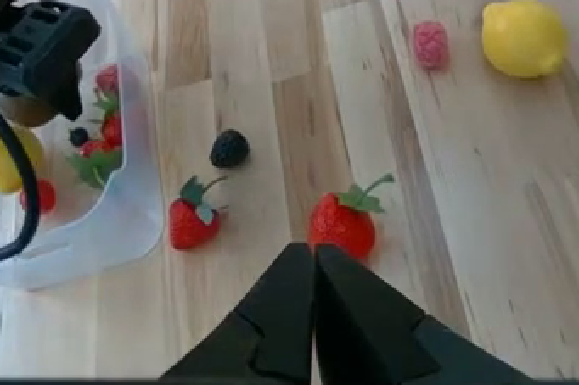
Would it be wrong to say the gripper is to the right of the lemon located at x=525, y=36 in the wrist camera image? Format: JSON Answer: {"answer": "yes"}
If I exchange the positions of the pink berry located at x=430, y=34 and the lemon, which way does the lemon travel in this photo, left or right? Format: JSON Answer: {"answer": "left"}
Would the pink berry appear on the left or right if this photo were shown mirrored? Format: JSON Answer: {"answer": "left"}
